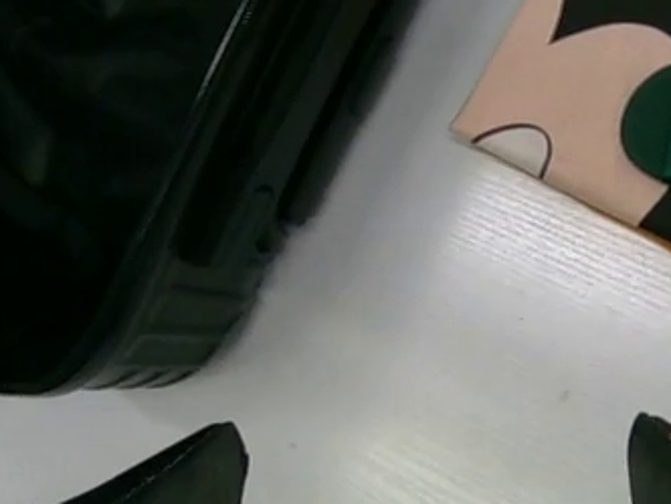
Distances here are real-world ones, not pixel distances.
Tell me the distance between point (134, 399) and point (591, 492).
~271 millimeters
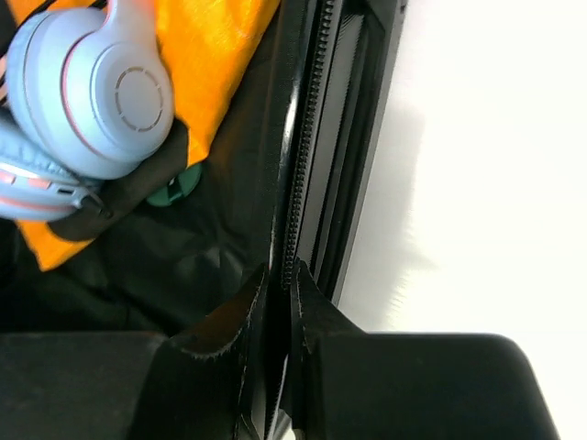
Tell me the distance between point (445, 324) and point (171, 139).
~195 millimeters
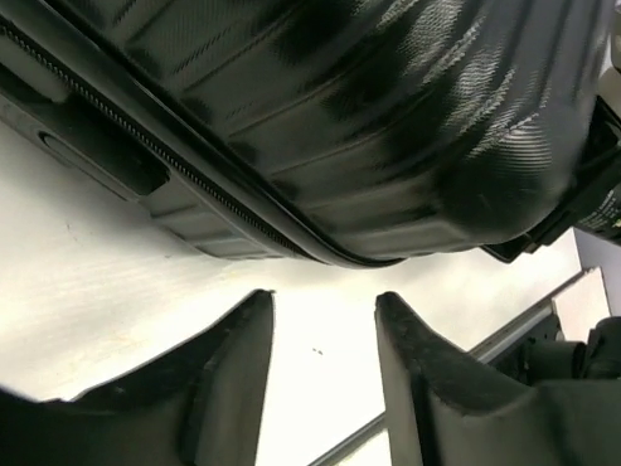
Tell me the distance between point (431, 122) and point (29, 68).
~126 millimeters
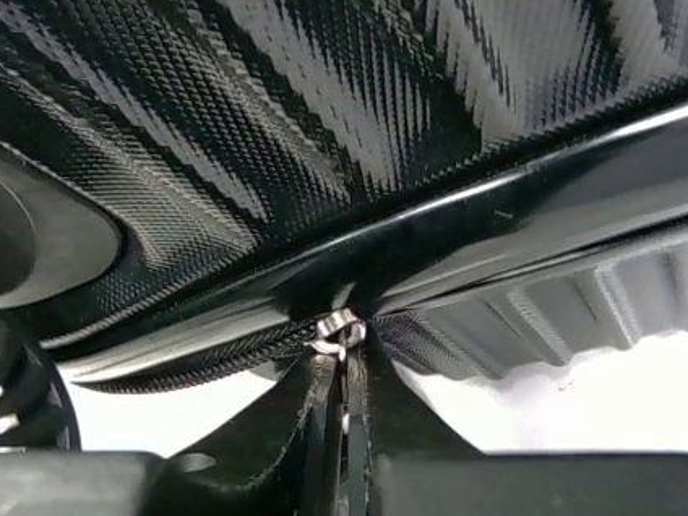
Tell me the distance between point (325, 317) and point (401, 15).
~64 millimeters
